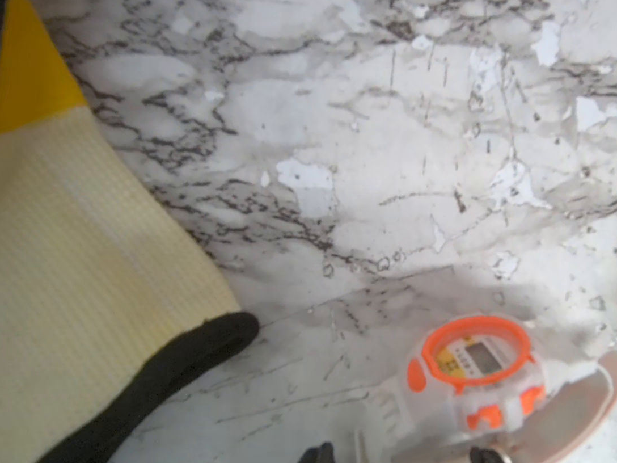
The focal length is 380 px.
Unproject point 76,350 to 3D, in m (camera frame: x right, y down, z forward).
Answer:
(-0.046, 0.023, 0.091)

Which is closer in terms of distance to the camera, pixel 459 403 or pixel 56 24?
pixel 459 403

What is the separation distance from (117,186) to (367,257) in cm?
6.1

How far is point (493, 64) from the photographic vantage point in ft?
0.343

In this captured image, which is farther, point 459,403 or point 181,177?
point 181,177

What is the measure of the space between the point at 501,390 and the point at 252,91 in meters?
0.094

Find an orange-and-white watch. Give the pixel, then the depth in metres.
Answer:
(472, 369), 0.081 metres

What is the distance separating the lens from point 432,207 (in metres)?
0.104

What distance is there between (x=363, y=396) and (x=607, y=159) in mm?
99

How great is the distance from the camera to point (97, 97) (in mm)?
112

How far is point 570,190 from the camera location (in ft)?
0.330

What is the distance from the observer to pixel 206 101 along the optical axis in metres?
0.110

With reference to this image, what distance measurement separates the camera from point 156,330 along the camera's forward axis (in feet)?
0.299

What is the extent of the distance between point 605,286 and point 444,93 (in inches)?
2.86

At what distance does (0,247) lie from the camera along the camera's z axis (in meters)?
0.094

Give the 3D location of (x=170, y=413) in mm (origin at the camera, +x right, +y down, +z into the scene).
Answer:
(-33, 44, 107)

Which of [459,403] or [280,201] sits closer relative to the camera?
[459,403]

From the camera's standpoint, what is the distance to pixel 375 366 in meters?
0.103
